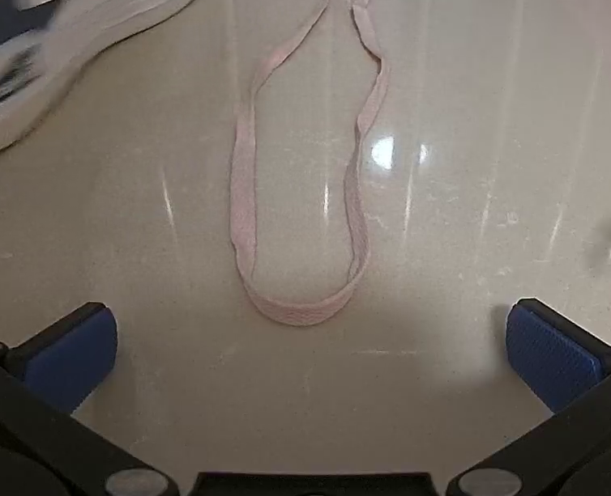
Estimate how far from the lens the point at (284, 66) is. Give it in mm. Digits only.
264
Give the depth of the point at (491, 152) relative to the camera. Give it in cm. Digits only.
21.3
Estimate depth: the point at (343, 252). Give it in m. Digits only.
0.179
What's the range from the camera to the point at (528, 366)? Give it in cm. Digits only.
12.2
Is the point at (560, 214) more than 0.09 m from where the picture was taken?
yes
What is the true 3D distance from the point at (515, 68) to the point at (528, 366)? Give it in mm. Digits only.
185
